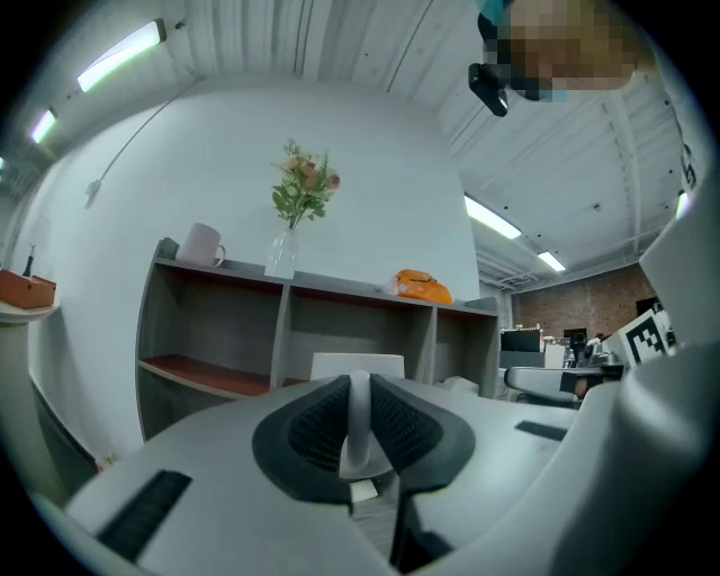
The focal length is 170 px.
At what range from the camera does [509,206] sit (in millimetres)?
1832

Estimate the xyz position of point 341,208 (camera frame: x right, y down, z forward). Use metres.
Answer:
(-0.061, -0.253, 0.505)

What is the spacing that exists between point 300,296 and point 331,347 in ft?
0.482

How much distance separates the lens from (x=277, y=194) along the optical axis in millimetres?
302

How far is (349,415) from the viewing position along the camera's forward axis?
104 millimetres

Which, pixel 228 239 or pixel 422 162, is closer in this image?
pixel 228 239

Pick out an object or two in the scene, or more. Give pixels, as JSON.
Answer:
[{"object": "cup", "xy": [199, 245]}]

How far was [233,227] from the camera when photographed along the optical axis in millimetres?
403

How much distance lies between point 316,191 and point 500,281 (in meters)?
5.209

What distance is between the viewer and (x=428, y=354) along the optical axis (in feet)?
1.138

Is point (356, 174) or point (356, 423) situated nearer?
point (356, 423)

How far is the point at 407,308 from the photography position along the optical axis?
40.9cm

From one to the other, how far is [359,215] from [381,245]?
0.404 ft

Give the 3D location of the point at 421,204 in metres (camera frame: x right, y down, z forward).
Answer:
(0.237, -0.333, 0.607)

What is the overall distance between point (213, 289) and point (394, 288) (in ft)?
1.480

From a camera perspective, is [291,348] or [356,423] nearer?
[356,423]

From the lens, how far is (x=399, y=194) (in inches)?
23.13

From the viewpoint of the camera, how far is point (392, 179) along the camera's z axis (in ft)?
1.953
